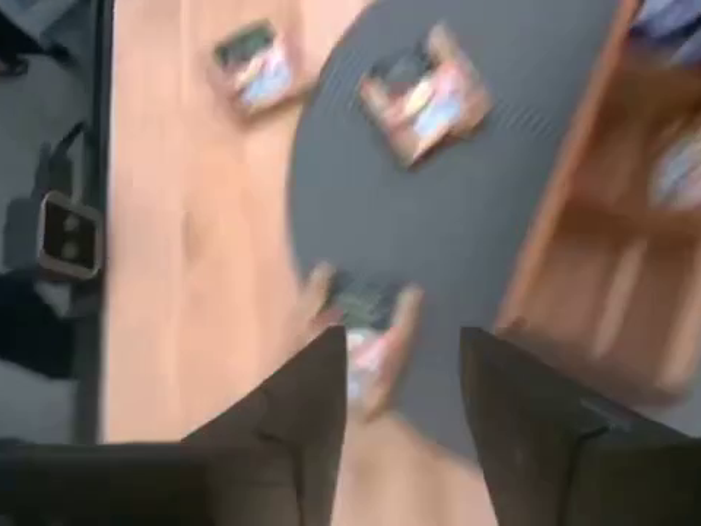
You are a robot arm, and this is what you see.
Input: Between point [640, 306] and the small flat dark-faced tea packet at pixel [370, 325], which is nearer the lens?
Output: Point [640, 306]
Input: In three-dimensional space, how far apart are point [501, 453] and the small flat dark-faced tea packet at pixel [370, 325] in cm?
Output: ~18.3cm
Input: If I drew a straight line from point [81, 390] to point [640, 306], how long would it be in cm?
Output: ~32.2cm
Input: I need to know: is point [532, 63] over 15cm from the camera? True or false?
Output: True
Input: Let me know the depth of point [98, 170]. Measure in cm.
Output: ~33.8cm
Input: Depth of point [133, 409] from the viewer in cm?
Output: ~28.7cm
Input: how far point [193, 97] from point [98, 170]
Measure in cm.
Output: ~8.5cm
